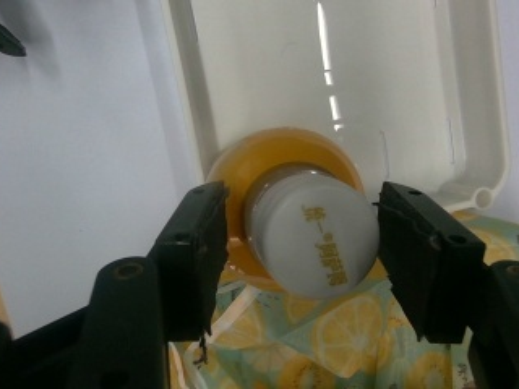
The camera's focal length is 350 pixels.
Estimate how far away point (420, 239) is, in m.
0.079
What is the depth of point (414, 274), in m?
0.082
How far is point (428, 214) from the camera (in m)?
0.082
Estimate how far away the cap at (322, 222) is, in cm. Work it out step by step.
Physical size ≈ 3.0 cm
Opposite edges: (270, 275), (355, 190)
Apparent size = √((355 − 270)² + (275 − 190)²) = 120 px
Depth = focal length × physical size ÷ apparent size = 350 × 3.0 ÷ 120 = 8.8 cm
